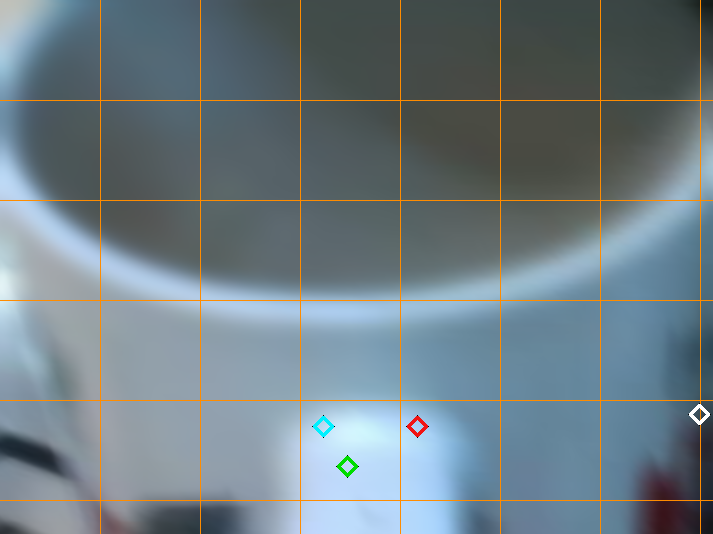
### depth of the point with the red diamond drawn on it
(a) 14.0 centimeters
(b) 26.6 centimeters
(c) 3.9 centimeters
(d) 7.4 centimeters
(a) 14.0 centimeters

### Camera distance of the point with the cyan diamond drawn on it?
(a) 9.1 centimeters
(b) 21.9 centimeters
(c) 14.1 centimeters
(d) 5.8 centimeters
(c) 14.1 centimeters

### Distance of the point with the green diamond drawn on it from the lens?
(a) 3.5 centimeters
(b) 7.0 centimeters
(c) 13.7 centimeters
(c) 13.7 centimeters

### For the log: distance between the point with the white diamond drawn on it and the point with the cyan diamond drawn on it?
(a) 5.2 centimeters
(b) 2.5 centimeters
(a) 5.2 centimeters

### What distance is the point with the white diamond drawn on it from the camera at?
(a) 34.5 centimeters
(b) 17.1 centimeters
(b) 17.1 centimeters

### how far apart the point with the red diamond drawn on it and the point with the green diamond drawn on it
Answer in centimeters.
0.8 centimeters.

